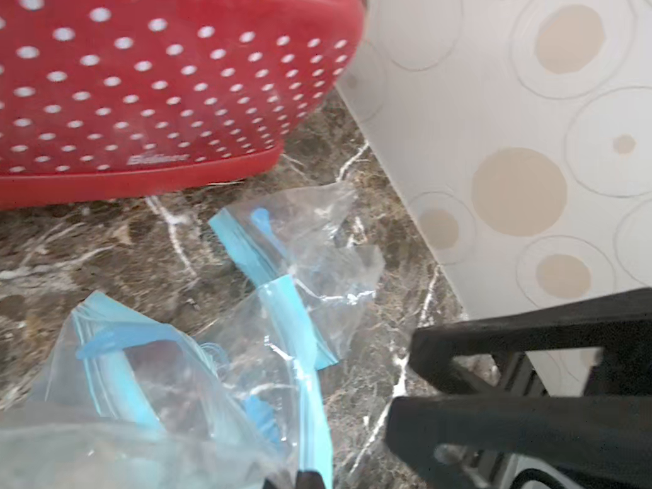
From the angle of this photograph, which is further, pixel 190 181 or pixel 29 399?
pixel 190 181

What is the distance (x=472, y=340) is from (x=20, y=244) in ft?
0.902

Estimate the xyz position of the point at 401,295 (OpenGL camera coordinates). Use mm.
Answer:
(82, -55, -484)

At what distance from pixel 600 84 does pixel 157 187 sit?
16.94 inches

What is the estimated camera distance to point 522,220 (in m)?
0.539

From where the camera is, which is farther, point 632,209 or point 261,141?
point 632,209

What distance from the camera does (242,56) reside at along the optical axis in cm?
22.5

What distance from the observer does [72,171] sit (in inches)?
10.02

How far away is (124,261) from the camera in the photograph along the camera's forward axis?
0.300m

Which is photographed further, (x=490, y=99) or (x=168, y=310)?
(x=490, y=99)

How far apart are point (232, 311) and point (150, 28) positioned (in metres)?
0.214

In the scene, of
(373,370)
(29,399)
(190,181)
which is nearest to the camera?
(29,399)

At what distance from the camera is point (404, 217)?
531 mm

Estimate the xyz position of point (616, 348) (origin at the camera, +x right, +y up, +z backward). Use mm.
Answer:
(88, -30, -137)

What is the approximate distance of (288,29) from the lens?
22.5 cm

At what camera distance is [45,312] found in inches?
10.13

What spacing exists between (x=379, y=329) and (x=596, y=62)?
1.060ft

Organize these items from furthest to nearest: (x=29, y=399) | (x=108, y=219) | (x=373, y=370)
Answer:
(x=373, y=370) → (x=108, y=219) → (x=29, y=399)

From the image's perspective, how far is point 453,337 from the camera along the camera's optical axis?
0.489 ft

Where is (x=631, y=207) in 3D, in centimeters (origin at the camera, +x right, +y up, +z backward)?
(31.7, 3.6, -47.4)

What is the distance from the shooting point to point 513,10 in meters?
0.457

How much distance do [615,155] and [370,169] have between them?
9.82 inches

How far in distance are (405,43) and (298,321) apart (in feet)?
1.188
